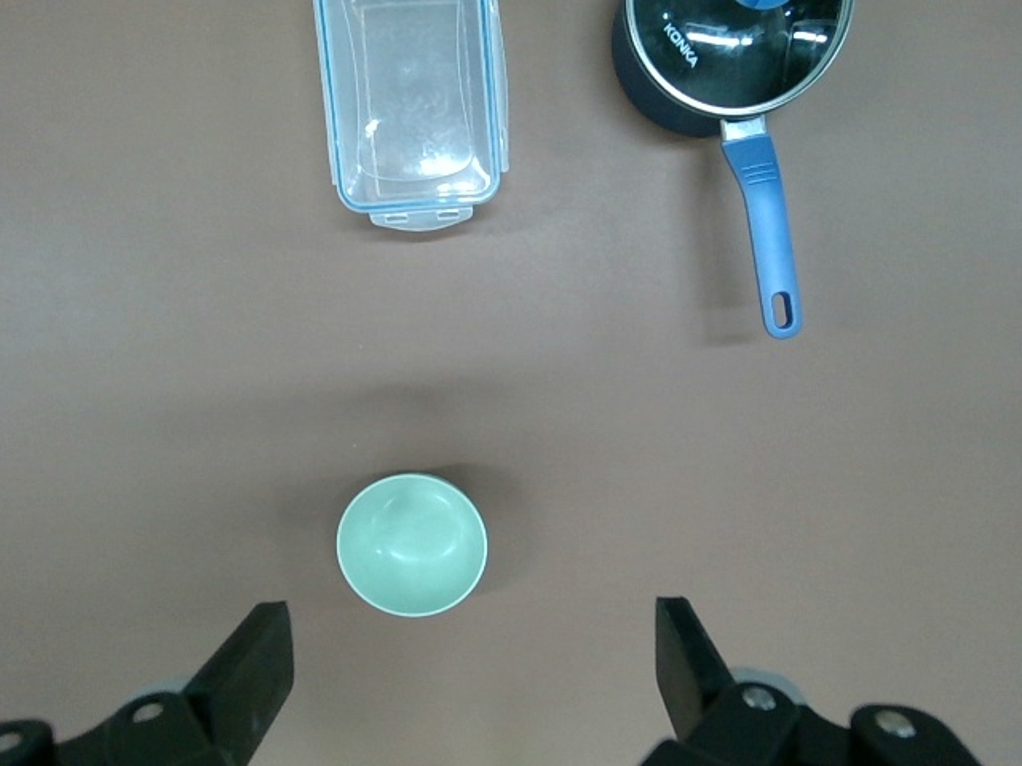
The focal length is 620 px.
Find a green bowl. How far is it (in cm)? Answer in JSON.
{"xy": [409, 533], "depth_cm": 60.4}
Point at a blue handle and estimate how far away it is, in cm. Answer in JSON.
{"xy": [751, 155], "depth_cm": 45.5}
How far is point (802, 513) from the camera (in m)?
0.606
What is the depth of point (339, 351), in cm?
57.7
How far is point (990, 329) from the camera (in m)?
0.578
